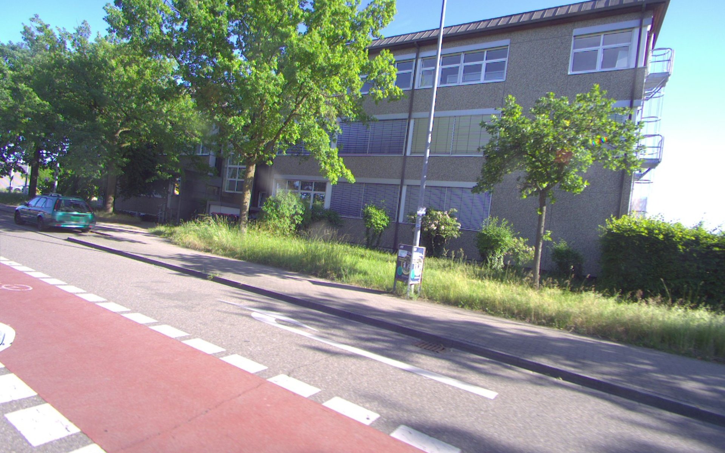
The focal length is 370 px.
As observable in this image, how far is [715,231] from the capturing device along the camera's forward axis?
10083 millimetres

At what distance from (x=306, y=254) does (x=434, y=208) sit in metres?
8.08

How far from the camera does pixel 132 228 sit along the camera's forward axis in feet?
66.7

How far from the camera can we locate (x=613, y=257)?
446 inches

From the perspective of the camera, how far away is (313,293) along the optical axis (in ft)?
27.8

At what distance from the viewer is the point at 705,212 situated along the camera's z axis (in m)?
11.0

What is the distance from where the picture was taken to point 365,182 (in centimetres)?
2292

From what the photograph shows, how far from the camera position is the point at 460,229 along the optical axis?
64.9ft

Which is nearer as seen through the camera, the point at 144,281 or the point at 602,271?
the point at 144,281

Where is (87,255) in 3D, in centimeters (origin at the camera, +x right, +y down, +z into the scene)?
(-782, 51, 1050)

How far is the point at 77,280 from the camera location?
23.3 ft

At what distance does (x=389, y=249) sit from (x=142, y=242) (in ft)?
41.6

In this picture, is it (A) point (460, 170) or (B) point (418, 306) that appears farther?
(A) point (460, 170)

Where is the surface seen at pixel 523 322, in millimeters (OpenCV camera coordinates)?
(3399, 1766, 7918)

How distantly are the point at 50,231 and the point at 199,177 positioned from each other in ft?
41.9

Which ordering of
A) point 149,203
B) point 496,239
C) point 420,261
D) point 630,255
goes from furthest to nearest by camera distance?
point 149,203
point 496,239
point 630,255
point 420,261

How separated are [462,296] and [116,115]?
2394cm

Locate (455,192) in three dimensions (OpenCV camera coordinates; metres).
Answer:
(4.94, -2.31, 20.13)

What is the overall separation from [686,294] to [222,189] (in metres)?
28.1

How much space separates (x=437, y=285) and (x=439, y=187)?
11.5 m

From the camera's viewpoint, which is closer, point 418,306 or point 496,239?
point 418,306

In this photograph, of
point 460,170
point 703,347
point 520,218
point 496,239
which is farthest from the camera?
point 460,170

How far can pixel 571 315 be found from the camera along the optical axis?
7.86 meters
